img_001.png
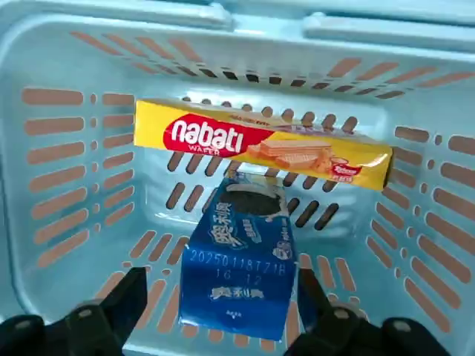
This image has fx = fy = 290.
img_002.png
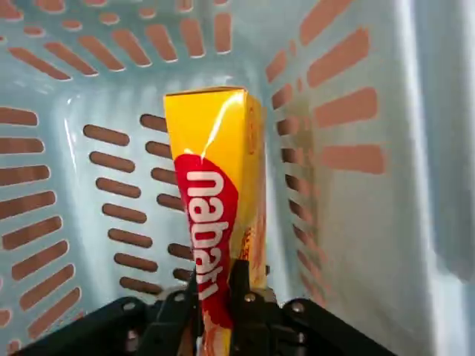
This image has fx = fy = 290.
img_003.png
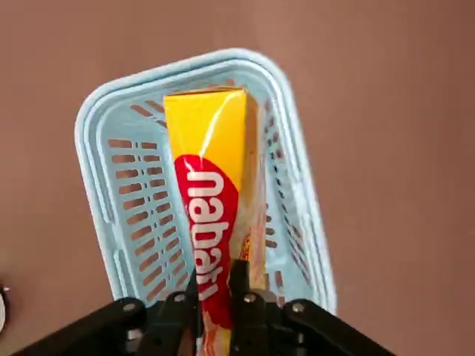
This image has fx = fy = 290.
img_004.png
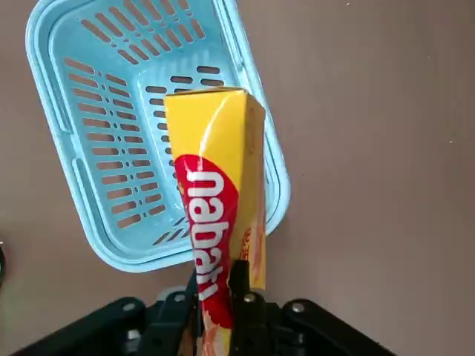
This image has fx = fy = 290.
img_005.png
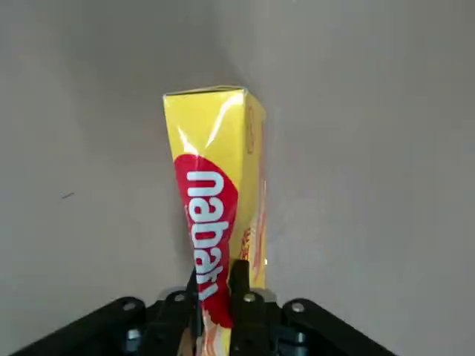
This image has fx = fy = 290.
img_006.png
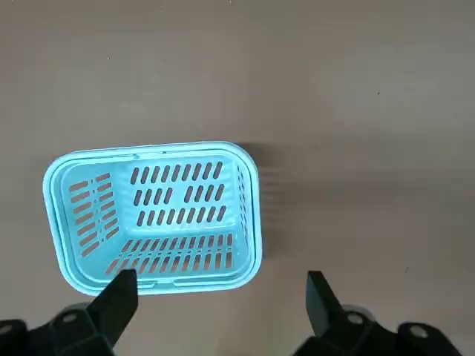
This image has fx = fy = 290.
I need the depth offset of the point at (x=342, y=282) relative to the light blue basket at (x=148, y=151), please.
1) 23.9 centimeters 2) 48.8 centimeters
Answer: 1) 23.9 centimeters
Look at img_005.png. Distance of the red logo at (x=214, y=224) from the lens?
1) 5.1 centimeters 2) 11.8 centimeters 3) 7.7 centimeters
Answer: 2) 11.8 centimeters
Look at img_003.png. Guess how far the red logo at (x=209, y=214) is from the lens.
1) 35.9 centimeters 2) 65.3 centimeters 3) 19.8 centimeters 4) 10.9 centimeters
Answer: 4) 10.9 centimeters
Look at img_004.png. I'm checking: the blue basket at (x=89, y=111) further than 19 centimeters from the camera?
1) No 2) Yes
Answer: 2) Yes
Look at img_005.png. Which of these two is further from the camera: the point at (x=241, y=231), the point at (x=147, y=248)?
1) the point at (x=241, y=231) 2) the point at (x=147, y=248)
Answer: 2) the point at (x=147, y=248)
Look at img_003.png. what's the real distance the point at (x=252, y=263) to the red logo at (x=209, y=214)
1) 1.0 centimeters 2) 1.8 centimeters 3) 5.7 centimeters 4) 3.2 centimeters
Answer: 3) 5.7 centimeters
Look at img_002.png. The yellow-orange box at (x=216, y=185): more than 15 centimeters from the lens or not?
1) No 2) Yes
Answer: 1) No
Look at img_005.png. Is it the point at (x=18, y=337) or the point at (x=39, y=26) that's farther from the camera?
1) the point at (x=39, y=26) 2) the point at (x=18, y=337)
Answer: 2) the point at (x=18, y=337)
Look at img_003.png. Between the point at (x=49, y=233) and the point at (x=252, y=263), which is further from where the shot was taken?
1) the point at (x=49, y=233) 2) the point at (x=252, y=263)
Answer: 1) the point at (x=49, y=233)
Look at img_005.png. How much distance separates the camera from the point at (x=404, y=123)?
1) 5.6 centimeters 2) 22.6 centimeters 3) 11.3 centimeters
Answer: 2) 22.6 centimeters
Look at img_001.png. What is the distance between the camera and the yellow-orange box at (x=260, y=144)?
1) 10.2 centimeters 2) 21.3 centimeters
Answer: 2) 21.3 centimeters
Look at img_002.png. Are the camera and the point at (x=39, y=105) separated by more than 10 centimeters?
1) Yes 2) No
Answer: 1) Yes
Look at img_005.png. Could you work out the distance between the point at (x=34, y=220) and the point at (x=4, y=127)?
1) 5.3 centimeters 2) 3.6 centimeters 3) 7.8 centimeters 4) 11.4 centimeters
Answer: 3) 7.8 centimeters
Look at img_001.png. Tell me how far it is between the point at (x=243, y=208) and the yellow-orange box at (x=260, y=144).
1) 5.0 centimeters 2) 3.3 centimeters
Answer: 1) 5.0 centimeters
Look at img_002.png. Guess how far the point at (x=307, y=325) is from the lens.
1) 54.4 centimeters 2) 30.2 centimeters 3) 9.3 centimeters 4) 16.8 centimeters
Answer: 3) 9.3 centimeters
